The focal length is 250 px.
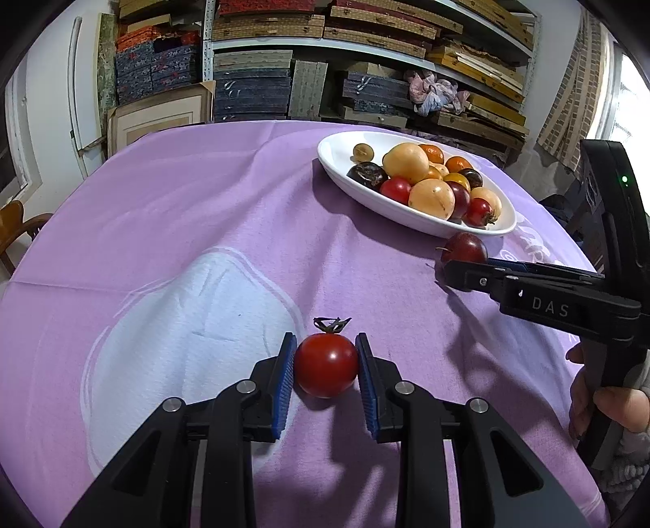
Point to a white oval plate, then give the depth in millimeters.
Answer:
(337, 152), 293 millimeters

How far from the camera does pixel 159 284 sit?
15.4cm

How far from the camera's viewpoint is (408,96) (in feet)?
3.413

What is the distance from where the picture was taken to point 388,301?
16.9 centimetres

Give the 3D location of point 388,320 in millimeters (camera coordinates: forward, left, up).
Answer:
(158, -41, -28)

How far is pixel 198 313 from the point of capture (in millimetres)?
141

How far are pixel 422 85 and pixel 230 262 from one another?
1.425 m

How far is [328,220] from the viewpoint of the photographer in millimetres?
225

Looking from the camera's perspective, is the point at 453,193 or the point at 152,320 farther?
the point at 453,193

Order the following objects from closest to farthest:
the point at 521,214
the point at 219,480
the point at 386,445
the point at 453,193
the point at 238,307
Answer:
1. the point at 219,480
2. the point at 386,445
3. the point at 238,307
4. the point at 453,193
5. the point at 521,214

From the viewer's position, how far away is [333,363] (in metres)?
0.103

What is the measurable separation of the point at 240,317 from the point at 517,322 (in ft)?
0.722

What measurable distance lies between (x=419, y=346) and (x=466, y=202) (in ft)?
0.546

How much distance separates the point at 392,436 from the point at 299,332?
0.089 meters

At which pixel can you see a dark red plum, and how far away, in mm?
(465, 249), 164 mm

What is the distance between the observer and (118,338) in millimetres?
117

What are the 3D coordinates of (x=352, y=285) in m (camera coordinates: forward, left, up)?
(0.174, -0.019, -0.006)

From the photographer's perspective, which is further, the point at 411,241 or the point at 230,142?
the point at 230,142

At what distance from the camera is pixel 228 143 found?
359mm

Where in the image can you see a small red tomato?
(326, 364)
